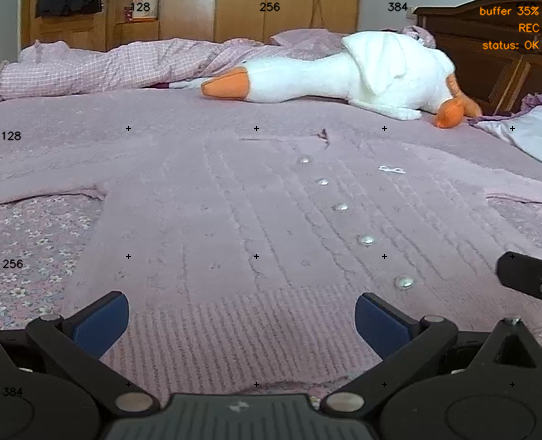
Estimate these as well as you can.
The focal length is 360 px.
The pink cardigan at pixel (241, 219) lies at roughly thirty-two centimetres from the camera.
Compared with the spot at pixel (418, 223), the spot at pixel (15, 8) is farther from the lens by one hundred eighty-eight centimetres.
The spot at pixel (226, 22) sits two hundred forty-six centimetres from the camera.
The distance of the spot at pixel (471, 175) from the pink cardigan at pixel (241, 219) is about forty-one centimetres.
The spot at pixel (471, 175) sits fifty-two centimetres from the camera.
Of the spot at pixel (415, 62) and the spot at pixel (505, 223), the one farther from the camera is the spot at pixel (415, 62).
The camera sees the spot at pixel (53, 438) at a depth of four centimetres.
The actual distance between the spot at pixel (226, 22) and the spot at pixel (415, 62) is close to one hundred ninety-eight centimetres.
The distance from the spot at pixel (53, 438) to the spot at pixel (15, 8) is three hundred seventy-three centimetres.
